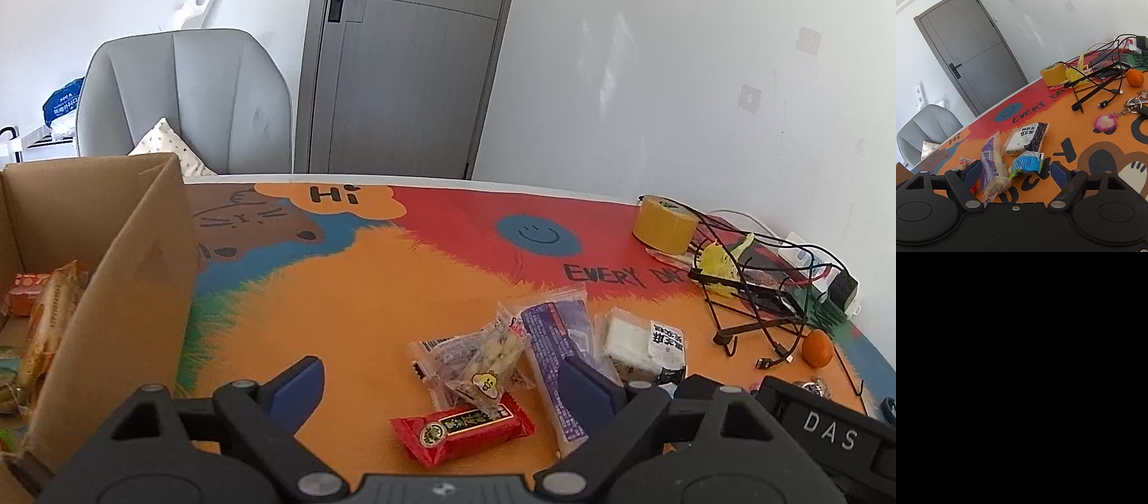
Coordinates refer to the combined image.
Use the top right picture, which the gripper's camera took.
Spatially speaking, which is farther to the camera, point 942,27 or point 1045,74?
point 942,27

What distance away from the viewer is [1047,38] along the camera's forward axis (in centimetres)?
90.6

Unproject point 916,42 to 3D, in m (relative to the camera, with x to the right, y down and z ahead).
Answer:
(-1.322, -1.071, 1.238)

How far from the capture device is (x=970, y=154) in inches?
13.05

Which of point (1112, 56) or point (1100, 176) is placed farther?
point (1112, 56)

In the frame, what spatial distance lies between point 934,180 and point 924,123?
3.151 feet

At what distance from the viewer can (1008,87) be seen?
1.90m

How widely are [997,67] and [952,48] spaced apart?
0.65 meters

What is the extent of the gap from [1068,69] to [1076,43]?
0.53m

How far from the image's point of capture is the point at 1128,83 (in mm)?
247

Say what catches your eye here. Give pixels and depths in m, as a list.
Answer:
- pink charm (1106, 122): 0.201 m
- yellow tape roll (1053, 74): 0.395 m
- tangerine (1135, 77): 0.213 m
- purple pack (991, 161): 0.217 m
- blue-green packet (1026, 164): 0.185 m

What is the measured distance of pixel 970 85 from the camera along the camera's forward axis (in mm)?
1706

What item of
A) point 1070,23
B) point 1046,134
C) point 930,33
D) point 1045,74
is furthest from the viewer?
point 930,33

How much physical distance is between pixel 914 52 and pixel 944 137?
137.2cm

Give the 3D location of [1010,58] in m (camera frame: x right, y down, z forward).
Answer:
(-0.137, -0.892, 1.763)

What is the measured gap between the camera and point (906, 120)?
153.5 centimetres

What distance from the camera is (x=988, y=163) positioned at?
207 mm

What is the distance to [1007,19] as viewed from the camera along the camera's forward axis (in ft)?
3.83
